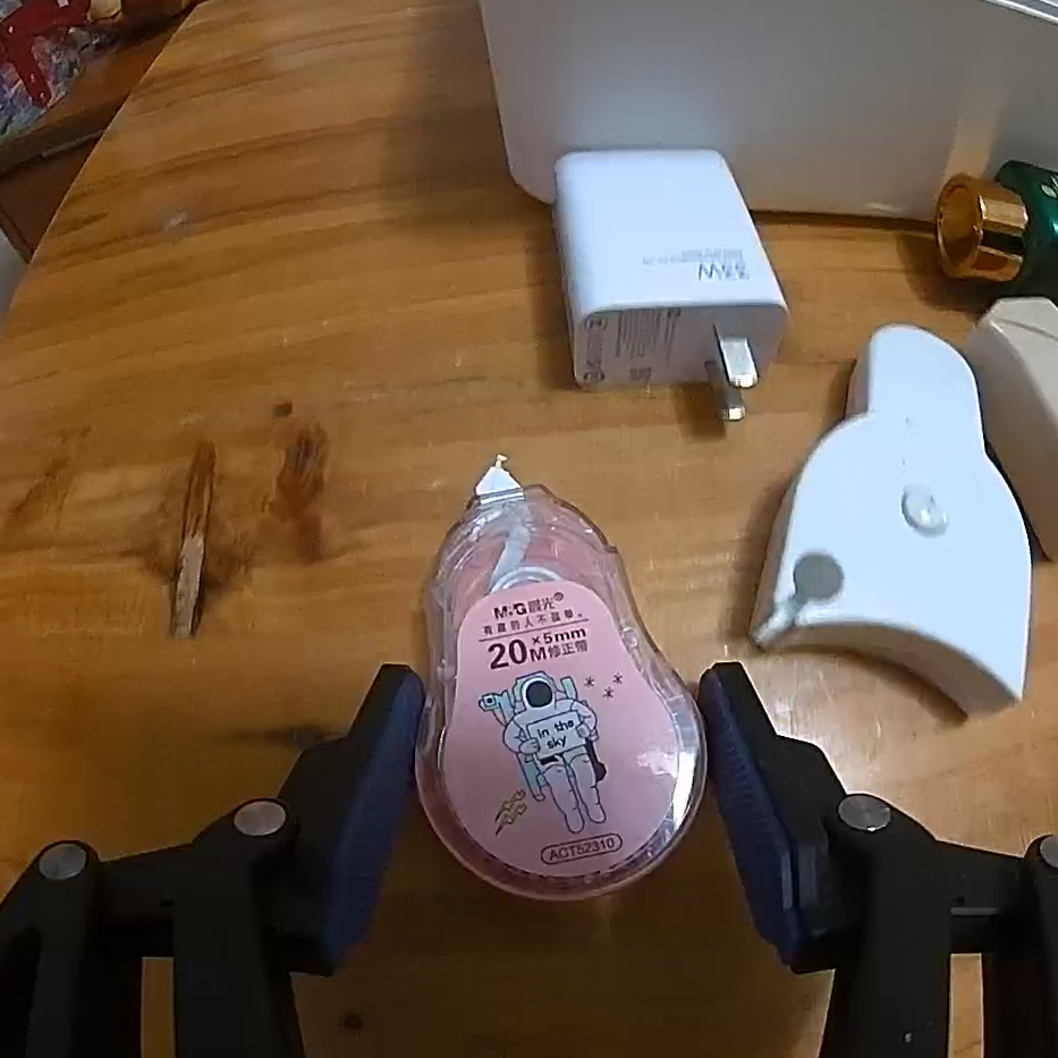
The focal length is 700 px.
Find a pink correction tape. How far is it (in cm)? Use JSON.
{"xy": [557, 755], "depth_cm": 9.6}
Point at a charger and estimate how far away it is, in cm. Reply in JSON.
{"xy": [670, 285], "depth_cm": 13.3}
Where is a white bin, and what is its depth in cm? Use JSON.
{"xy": [897, 44], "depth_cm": 12.1}
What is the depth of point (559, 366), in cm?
15.7
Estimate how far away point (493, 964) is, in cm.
10.1
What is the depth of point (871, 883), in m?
0.062
